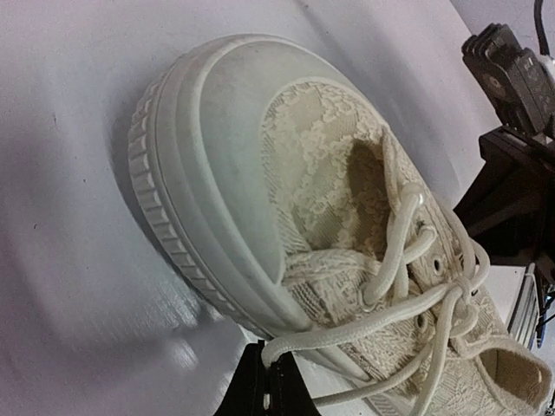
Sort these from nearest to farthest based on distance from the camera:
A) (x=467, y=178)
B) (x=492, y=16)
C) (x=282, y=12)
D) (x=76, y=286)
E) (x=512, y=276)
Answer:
(x=76, y=286)
(x=282, y=12)
(x=467, y=178)
(x=512, y=276)
(x=492, y=16)

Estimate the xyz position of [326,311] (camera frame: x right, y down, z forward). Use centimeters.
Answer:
(1.6, 3.1, 7.9)

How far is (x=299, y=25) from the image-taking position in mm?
166

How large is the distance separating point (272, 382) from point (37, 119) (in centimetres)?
12.3

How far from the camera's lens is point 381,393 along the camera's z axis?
0.288ft

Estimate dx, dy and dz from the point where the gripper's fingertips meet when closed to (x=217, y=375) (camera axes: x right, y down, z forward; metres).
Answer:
(-0.021, 0.016, 0.007)

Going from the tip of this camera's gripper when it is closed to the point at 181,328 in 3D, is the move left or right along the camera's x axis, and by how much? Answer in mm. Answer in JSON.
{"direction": "left", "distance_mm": 33}

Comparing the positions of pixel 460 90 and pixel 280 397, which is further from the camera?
pixel 460 90

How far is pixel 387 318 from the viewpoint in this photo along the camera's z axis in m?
0.077

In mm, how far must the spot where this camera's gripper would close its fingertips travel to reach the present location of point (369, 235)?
53

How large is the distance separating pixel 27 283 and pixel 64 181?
3.9 cm

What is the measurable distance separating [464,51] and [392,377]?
5.76 inches

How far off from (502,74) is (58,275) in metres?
0.199

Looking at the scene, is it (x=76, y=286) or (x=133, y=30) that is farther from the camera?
(x=133, y=30)

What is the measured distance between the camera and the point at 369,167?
0.336 feet

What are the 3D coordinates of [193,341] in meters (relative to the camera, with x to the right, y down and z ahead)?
(-0.029, 0.052, 0.100)

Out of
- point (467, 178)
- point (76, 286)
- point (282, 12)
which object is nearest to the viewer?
point (76, 286)

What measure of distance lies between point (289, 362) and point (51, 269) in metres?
0.084

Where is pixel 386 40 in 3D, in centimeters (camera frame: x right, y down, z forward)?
(10.2, -14.2, 21.8)

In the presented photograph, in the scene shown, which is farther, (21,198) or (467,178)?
(467,178)

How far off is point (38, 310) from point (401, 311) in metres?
0.120

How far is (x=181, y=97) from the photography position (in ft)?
0.244

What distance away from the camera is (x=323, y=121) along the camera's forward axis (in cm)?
9.4

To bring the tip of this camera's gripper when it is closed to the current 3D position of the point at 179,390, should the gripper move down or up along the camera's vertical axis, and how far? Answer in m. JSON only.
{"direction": "down", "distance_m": 0.019}

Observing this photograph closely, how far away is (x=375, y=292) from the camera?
0.081m

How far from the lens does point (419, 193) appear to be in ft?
0.312

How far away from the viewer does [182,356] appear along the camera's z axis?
0.097 m
